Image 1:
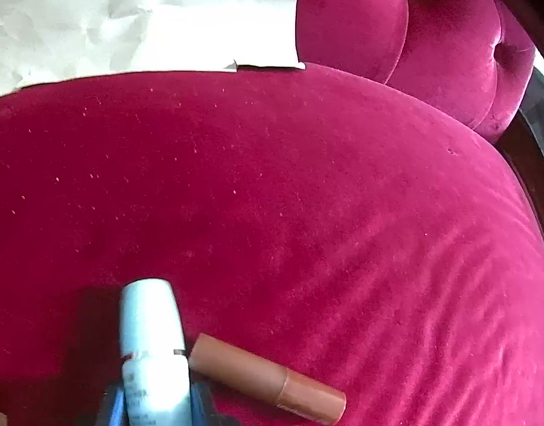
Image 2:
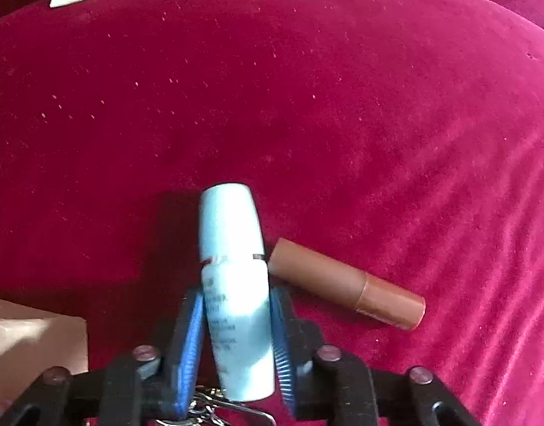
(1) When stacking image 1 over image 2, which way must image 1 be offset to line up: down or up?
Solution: Up
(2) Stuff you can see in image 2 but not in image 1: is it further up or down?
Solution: Down
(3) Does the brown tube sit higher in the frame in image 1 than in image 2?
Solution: No
